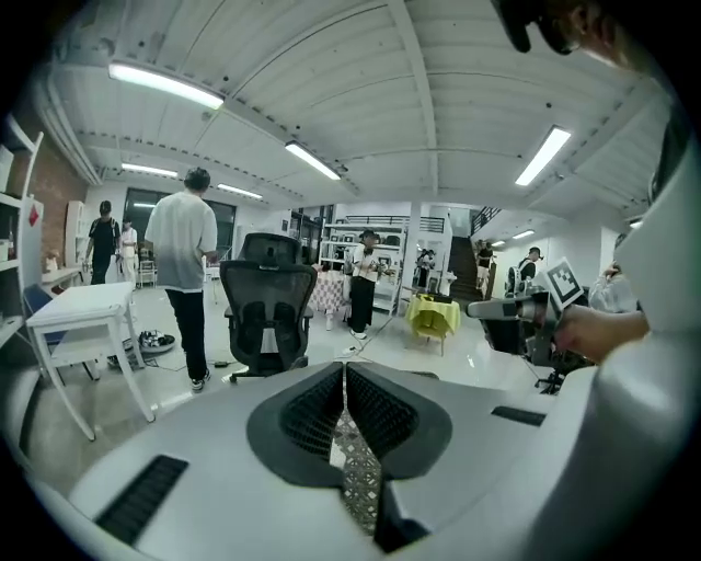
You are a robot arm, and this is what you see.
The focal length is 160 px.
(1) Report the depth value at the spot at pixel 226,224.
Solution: Approximately 436 centimeters
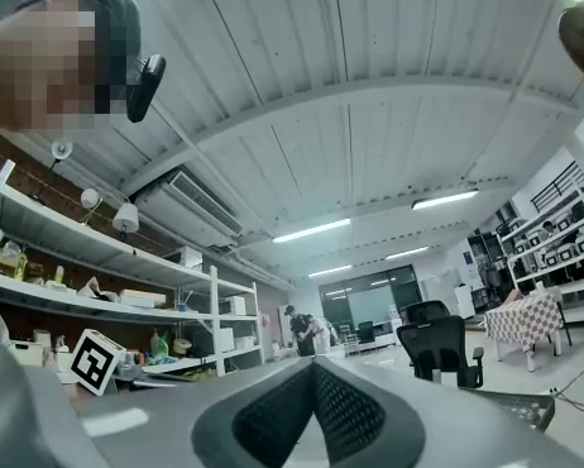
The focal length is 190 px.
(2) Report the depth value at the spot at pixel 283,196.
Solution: Approximately 268 centimeters
